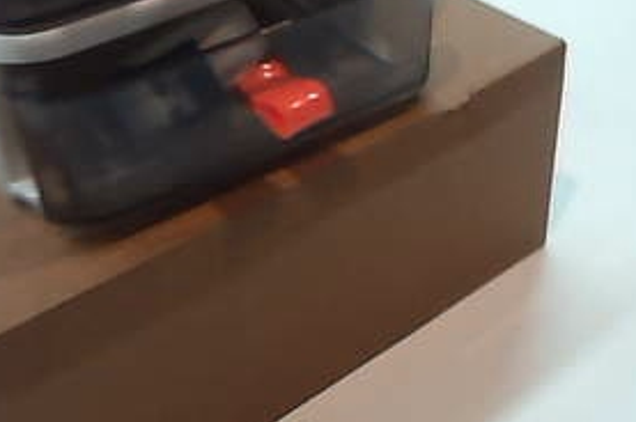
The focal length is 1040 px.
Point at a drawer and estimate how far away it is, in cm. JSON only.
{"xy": [141, 124], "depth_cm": 27.2}
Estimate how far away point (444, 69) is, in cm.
34.6
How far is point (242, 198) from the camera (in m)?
0.297
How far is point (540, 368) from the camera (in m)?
0.359
